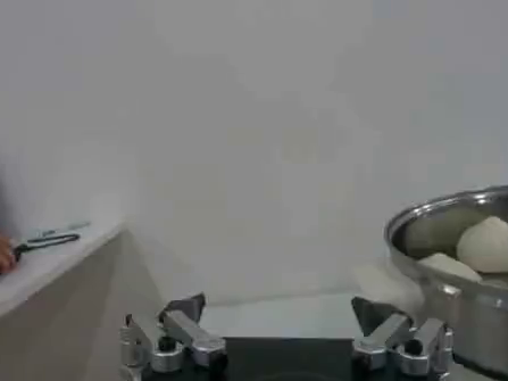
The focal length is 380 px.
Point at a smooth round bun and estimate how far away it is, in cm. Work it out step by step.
Location: (489, 249)
Endpoints: (476, 224), (501, 272)
Size in the image = √((501 - 476)² + (272 - 224)²) = 54 px
Physical size ≈ 5.9 cm
Distance = focal length × physical size / size in the image = 380 × 5.9 / 54 = 41.5 cm
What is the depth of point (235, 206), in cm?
75.2
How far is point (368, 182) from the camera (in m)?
0.706
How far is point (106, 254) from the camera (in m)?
0.819
